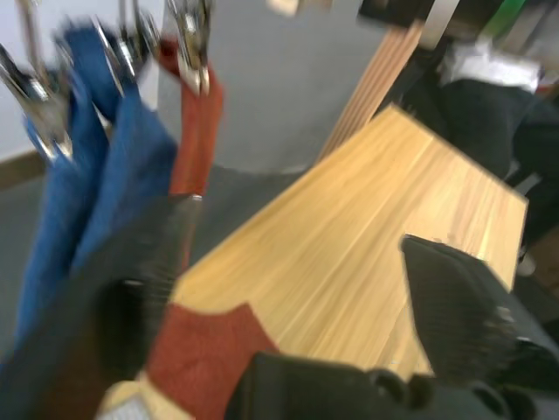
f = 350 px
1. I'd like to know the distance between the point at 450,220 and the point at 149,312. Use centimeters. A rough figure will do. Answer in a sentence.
The point at 450,220 and the point at 149,312 are 43 cm apart.
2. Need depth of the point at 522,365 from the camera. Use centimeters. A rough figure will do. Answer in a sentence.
Relative to the camera, the point at 522,365 sits at a depth of 6 cm.
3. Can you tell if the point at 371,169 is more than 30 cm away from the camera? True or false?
true
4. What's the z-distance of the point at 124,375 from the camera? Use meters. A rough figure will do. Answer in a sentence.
From where the picture was taken, the point at 124,375 is about 0.07 m away.
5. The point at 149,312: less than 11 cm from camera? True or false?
true
